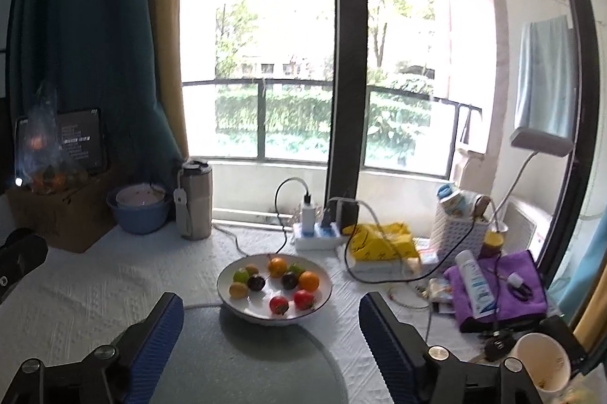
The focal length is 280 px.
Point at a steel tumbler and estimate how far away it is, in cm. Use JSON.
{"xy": [195, 199], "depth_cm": 56.6}
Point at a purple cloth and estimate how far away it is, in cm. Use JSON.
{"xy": [506, 290], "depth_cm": 34.3}
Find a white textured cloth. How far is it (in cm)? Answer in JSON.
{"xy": [90, 285], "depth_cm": 43.4}
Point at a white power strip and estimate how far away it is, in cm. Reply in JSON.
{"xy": [316, 235], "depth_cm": 58.3}
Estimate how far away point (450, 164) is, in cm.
195.4
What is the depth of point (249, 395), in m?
0.280
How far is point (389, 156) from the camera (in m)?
1.939
